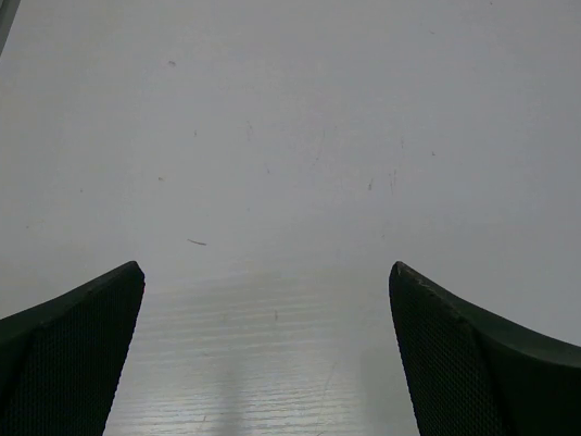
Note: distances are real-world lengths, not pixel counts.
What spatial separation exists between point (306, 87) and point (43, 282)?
0.220 m

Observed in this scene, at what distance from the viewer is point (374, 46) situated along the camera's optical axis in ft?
1.109

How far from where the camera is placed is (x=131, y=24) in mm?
368

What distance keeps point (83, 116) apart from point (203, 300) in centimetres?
17.9

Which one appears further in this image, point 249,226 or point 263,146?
point 263,146

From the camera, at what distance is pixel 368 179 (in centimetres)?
27.5

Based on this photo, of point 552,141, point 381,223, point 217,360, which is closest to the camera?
point 217,360

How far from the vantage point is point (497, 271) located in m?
0.240

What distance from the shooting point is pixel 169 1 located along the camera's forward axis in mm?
382

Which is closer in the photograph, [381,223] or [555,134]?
[381,223]

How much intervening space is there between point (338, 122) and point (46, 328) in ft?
0.810

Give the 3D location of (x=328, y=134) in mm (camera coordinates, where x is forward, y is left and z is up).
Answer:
(295, -26, 58)

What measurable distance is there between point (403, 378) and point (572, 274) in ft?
0.372

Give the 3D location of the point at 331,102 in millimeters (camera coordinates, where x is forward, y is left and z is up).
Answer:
(310, -30, 83)

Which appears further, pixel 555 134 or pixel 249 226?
pixel 555 134

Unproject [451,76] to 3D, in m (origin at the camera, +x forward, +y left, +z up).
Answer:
(0.317, -0.119, 0.104)

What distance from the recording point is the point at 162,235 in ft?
0.858

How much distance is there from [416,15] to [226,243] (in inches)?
9.90

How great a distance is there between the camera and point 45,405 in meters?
0.086

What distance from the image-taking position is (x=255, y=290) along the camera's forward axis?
241 millimetres

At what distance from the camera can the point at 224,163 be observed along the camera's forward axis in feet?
0.941

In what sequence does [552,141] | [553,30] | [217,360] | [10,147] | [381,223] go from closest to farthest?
[217,360] < [381,223] < [552,141] < [10,147] < [553,30]

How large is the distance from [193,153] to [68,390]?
0.215 meters
